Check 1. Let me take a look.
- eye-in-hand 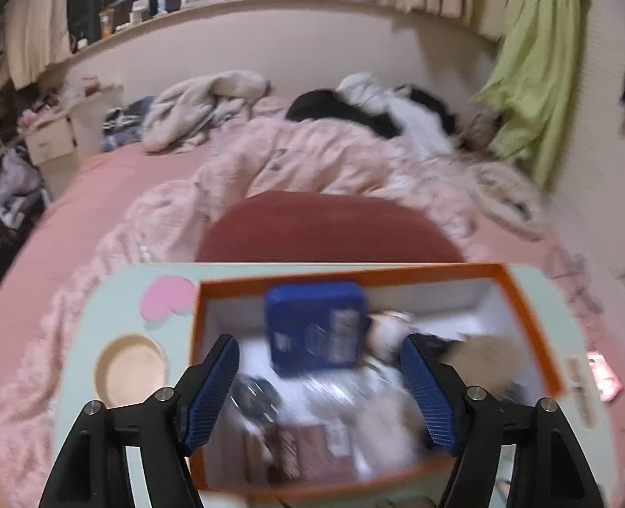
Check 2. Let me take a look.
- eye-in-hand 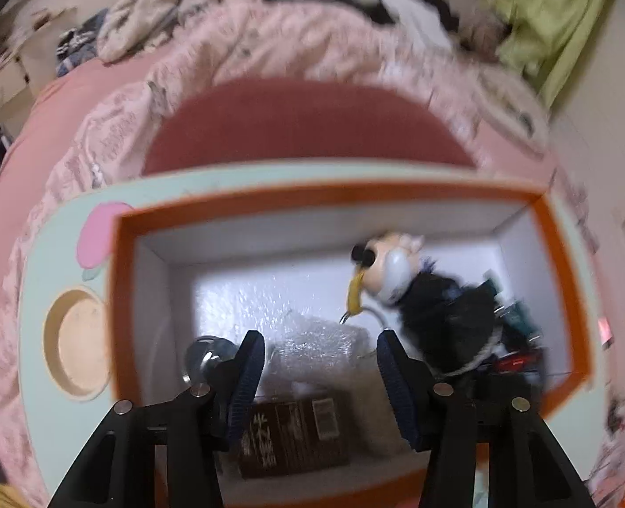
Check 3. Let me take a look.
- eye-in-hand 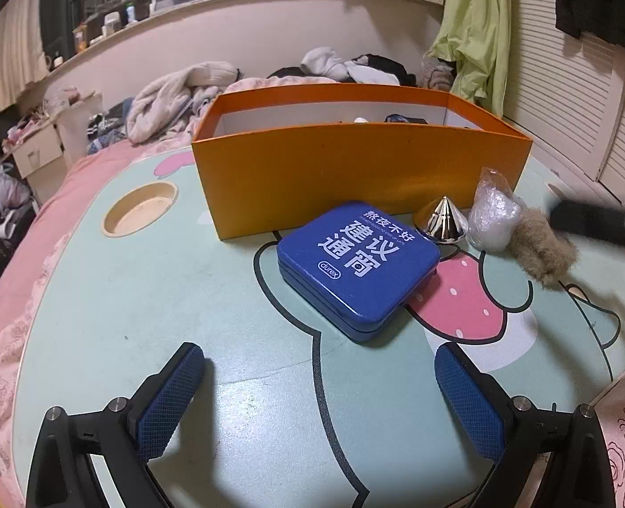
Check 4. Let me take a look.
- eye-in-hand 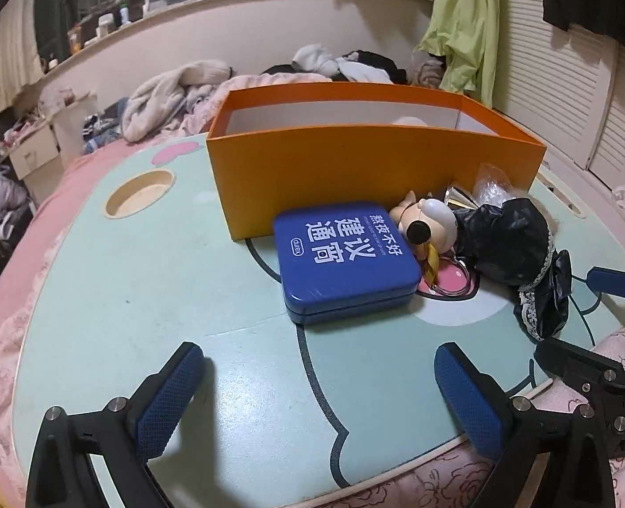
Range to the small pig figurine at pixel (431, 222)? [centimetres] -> 13.3 cm
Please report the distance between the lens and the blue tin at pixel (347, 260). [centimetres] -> 12.5 cm
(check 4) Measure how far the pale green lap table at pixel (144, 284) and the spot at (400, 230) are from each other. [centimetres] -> 15.4 cm
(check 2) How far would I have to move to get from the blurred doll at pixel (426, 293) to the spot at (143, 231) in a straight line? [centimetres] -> 13.8 cm
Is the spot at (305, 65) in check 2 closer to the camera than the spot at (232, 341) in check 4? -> no
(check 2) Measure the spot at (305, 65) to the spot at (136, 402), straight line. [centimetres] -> 42.4 cm
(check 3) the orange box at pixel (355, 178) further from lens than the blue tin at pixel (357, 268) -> yes
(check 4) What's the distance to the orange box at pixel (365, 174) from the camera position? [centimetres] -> 14.3 cm
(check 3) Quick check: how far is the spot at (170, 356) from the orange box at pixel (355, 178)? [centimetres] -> 13.8 cm
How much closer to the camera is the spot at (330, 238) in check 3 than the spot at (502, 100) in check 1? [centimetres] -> 52.9 cm
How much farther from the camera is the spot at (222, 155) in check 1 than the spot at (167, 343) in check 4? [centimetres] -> 36.6 cm
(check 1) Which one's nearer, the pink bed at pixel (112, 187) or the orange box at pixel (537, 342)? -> the orange box
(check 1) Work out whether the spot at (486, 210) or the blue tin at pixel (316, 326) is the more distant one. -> the spot at (486, 210)
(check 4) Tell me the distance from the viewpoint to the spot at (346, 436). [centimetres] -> 8.8 cm
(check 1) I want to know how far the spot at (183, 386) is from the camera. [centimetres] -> 7.3 cm
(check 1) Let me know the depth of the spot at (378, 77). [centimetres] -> 98.9 cm
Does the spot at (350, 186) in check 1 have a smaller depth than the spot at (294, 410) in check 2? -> no
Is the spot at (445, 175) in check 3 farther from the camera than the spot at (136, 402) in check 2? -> yes
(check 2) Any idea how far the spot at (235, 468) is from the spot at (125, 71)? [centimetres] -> 94.4 cm
